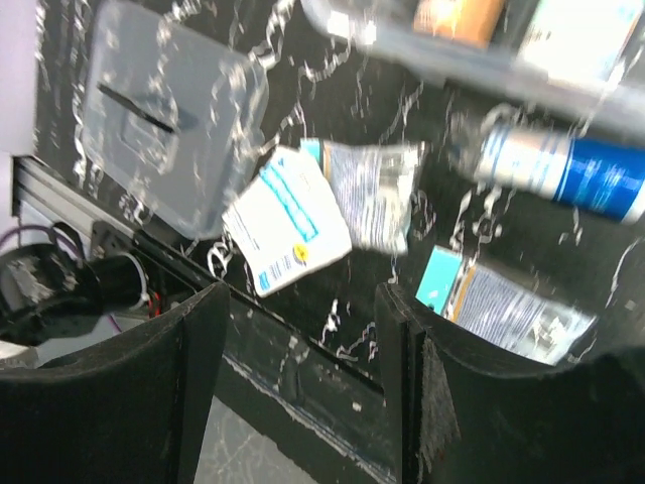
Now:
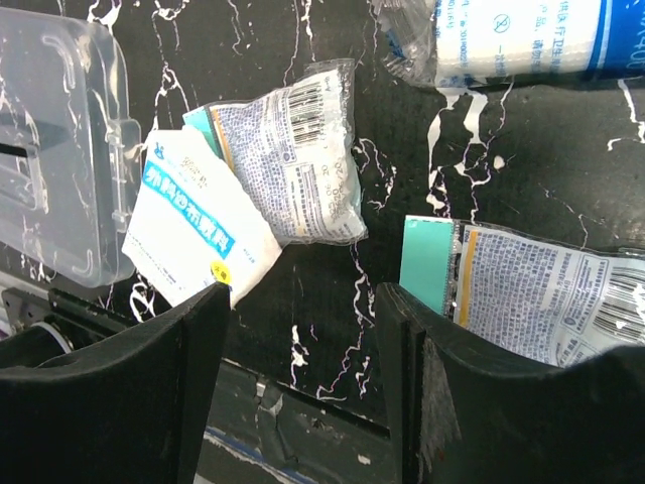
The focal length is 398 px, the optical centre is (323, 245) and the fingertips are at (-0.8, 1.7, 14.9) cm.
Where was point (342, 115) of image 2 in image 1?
[412, 178]
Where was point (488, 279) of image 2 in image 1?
[474, 298]
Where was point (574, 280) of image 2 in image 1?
[523, 308]
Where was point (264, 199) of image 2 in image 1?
[346, 212]
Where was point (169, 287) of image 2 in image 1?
[252, 252]
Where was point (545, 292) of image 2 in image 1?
[505, 312]
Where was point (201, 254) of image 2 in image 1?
[289, 236]
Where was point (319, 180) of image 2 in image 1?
[387, 211]
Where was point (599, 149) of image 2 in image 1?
[554, 239]
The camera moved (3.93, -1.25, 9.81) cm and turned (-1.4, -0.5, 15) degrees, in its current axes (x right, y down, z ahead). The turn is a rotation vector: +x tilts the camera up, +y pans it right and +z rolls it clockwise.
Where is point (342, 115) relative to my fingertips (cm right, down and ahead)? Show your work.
Same point in image 1: (412, 178)
Lens distortion: small
Corrected for the turn = (412, 178) rotated by (1.4, 0.5, -15) degrees = (394, 147)
Disparity in x = 394 - 342 = 52 px
Pixels from centre = 394 - 323 = 71 px
Depth = (focal length * move right - pixels from centre * move ahead) / disparity = (398 * 3.93 - 71 * 9.81) / 52 = (1564.14 - 696.51) / 52 = 867.63 / 52 = 16.7 cm
Right of the camera = (x - centre x) * depth / focal length = (342 - 323) * 16.7 / 398 = 0.8 cm
Down from the camera = (y - centre y) * depth / focal length = (115 - 245) * 16.7 / 398 = -5.5 cm
From the fingertips = (right, down, depth) - fingertips = (0.8, -5.5, 16.7) - (-0.8, 1.7, 14.9) = (1.6, -7.2, 1.8) cm
Would the fingertips close on that exact spot? no
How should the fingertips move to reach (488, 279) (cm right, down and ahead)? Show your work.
Same point in image 1: (474, 298)
Lens distortion: small
Corrected for the turn = (474, 298) rotated by (1.4, 0.5, -15) degrees = (485, 247)
Disparity in y = 247 - 279 = -32 px
Pixels from centre = 247 - 245 = 2 px
Depth = (focal length * move down - pixels from centre * move ahead) / disparity = (398 * (-1.25) - 2 * 9.81) / (-32) = (-497.5 - 19.62) / (-32) = -517.12 / (-32) = 16.2 cm
Right of the camera = (x - centre x) * depth / focal length = (488 - 323) * 16.2 / 398 = 6.7 cm
Down from the camera = (y - centre y) * depth / focal length = (279 - 245) * 16.2 / 398 = 1.4 cm
From the fingertips = (right, down, depth) - fingertips = (6.7, 1.4, 16.2) - (-0.8, 1.7, 14.9) = (7.5, -0.3, 1.3) cm
Would the fingertips close on that exact spot? no
